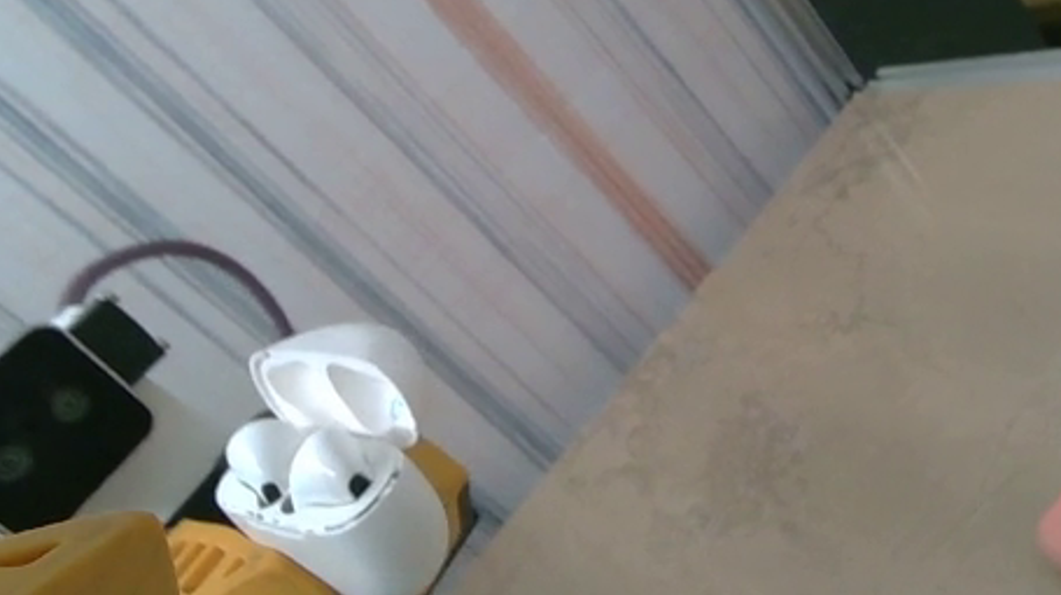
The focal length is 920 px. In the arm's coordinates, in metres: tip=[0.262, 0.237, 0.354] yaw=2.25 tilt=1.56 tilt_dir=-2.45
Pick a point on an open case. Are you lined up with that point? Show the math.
Open case: at (339, 488)
Spot straight below the gripper: below the picture
Error right in the picture ~ -0.066 m
Error up in the picture ~ 0.052 m
Picture right, in the arm's axes = (cos(yaw), sin(yaw)) = (cos(2.25), sin(2.25)) = (-0.628, 0.778)
Picture up, in the arm's axes = (-sin(yaw), cos(yaw)) = (-0.778, -0.628)
Move = error right * picture right + error up * picture up = -0.066 * (-0.628, 0.778) + 0.052 * (-0.778, -0.628) = (0.001, -0.084) m
New position = tip + move = (0.262, 0.237) + (0.001, -0.084) = (0.263, 0.153) m
Distance to move = sqrt(0.001**2 + (-0.084)**2) = 0.084 m
Lined up (within 0.02 m)? 0.084 >= 0.02, so no
